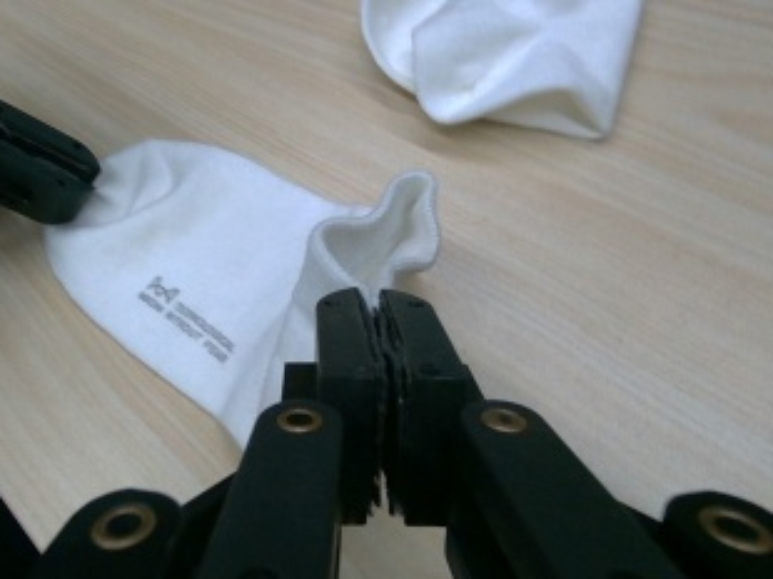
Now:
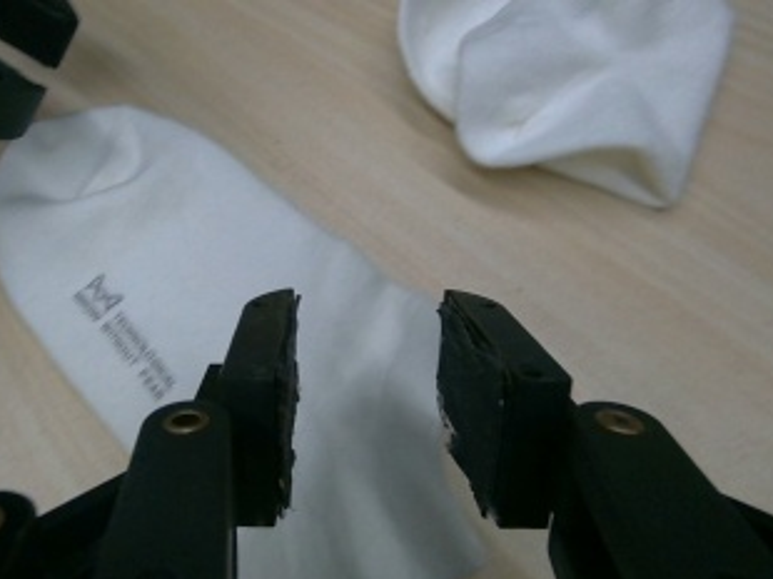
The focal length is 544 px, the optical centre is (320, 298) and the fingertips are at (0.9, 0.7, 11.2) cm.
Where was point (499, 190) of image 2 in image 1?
[461, 144]
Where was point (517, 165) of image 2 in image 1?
[469, 120]
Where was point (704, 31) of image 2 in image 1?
out of view
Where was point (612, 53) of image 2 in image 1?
[541, 20]
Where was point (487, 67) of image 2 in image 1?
[436, 44]
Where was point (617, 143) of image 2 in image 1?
[549, 88]
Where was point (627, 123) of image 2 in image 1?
[557, 72]
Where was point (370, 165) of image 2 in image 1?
[352, 141]
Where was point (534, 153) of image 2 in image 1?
[482, 107]
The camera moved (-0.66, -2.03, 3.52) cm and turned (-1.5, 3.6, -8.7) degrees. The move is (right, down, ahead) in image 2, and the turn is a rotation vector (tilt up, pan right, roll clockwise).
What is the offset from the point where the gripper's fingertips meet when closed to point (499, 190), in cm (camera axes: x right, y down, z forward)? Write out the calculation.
Same point in image 1: (461, 144)
Lens distortion: small
Without the rotation = (461, 144) rotated by (1.5, -3.6, 8.7) degrees = (448, 151)
Parallax in x = 448 - 499 = -51 px
Pixels from centre = 448 - 320 = 128 px
Depth = (focal length · move right - pixels from centre · move ahead) / parallax = (544 · (-0.66) - 128 · 3.52) / (-51) = (-359.04 - 450.56) / (-51) = -809.6 / (-51) = 15.9 cm
Right of the camera = (x - centre x) · depth / focal length = (499 - 320) · 15.9 / 544 = 5.2 cm
Down from the camera = (y - centre y) · depth / focal length = (190 - 298) · 15.9 / 544 = -3.2 cm
From the fingertips = (right, down, depth) - fingertips = (5.2, -3.2, 15.9) - (0.9, 0.7, 11.2) = (4.3, -3.9, 4.7) cm
Would the fingertips close on that exact spot? no
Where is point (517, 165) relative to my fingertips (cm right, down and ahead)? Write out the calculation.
Same point in image 1: (469, 120)
Lens distortion: small
Without the rotation = (469, 120) rotated by (1.5, -3.6, 8.7) degrees = (460, 129)
Parallax in x = 460 - 517 = -57 px
Pixels from centre = 460 - 320 = 140 px
Depth = (focal length · move right - pixels from centre · move ahead) / parallax = (544 · (-0.66) - 140 · 3.52) / (-57) = (-359.04 - 492.8) / (-57) = -851.84 / (-57) = 14.9 cm
Right of the camera = (x - centre x) · depth / focal length = (517 - 320) · 14.9 / 544 = 5.4 cm
Down from the camera = (y - centre y) · depth / focal length = (165 - 298) · 14.9 / 544 = -3.6 cm
From the fingertips = (right, down, depth) - fingertips = (5.4, -3.6, 14.9) - (0.9, 0.7, 11.2) = (4.5, -4.3, 3.7) cm
Would the fingertips close on that exact spot? no
